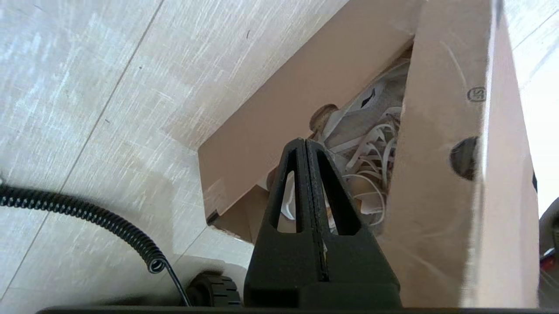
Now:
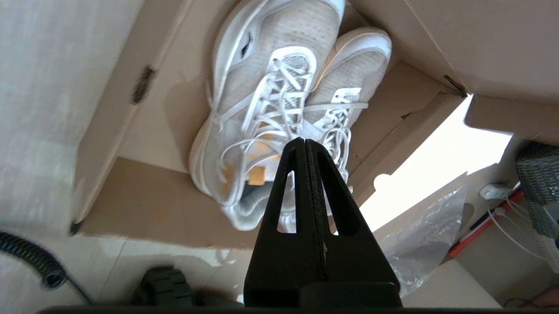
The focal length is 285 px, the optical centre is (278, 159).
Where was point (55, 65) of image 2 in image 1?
[204, 84]
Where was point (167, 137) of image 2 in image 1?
hidden
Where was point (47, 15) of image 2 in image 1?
[215, 46]
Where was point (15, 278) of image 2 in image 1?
[100, 255]
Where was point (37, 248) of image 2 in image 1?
[143, 234]
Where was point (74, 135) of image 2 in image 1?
[193, 141]
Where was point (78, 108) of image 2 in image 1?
[206, 120]
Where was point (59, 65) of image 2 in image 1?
[206, 85]
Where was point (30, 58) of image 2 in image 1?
[190, 77]
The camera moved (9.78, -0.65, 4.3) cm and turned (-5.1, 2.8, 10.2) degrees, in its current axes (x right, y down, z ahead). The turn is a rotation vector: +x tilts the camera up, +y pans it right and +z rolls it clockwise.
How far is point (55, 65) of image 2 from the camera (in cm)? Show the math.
Match in image 1: (204, 84)
Lens distortion: small
Without the rotation = (204, 84) rotated by (5.1, -2.8, -10.2) degrees = (172, 71)
Shift in x = 172 - 55 = 117 px
Pixels from centre = 172 - 278 = -106 px
Depth = (focal length * move right - pixels from centre * move ahead) / shift = (285 * 9.78 - (-106) * 4.3) / 117 = (2787.3 - (-455.8)) / 117 = 3243.1 / 117 = 27.7 cm
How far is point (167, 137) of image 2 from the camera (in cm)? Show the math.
Match in image 1: hidden, so can't triangulate
Depth ~ 37.0 cm
